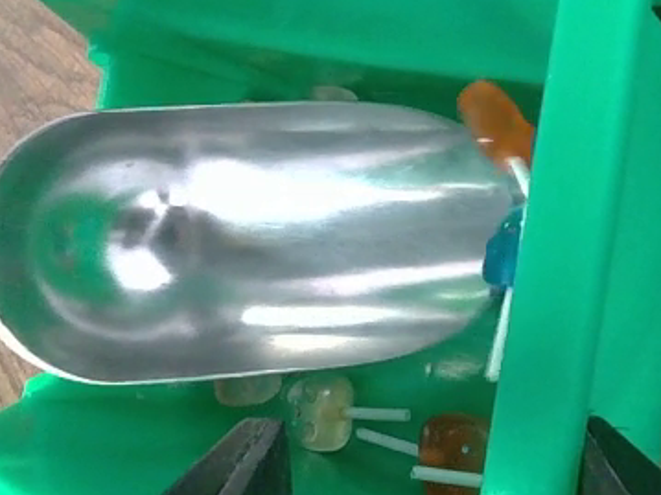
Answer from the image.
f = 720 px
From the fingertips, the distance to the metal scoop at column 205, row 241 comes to 7 centimeters.
